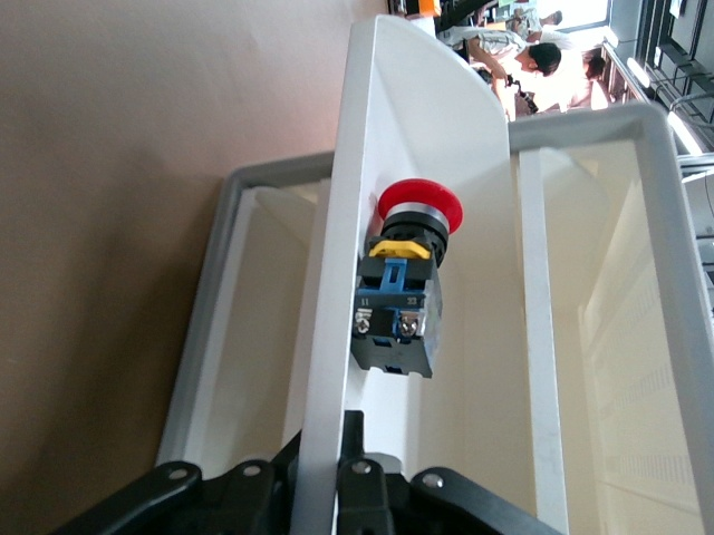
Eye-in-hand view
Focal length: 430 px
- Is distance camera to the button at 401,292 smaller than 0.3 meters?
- yep
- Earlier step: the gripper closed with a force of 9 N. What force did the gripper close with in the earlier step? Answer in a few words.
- 9 N
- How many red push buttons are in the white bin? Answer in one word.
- One
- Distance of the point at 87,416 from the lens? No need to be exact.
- about 0.22 meters
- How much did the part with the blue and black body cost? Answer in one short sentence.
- The photo doesn't show what it cost, so I can't tell.
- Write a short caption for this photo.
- Gripper at a bin holding a red push button
